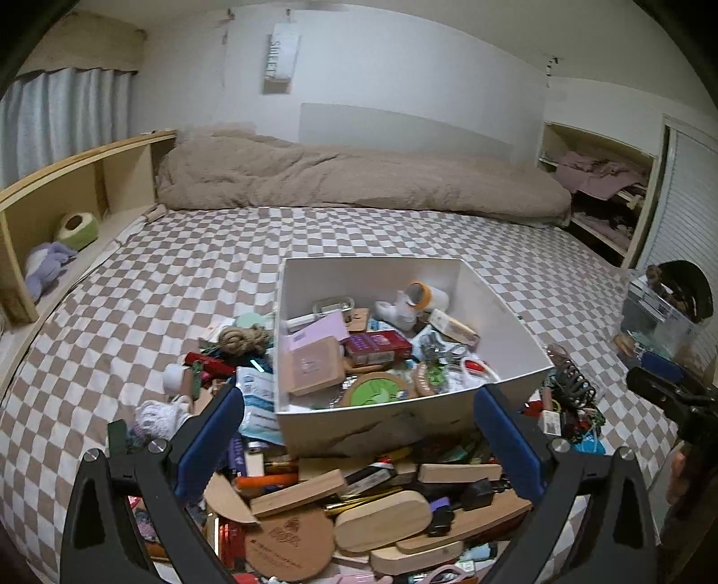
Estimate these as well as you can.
### real length of the red pack? Round it.
9 cm

### Estimate depth: the red pack. Round it.
36 cm

### Compare the depth of the checked bed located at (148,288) and the round brown coaster. Which is farther?
The checked bed

### How far away does the big tan blanket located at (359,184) sit from the point where this was shot? Round it.
97 cm

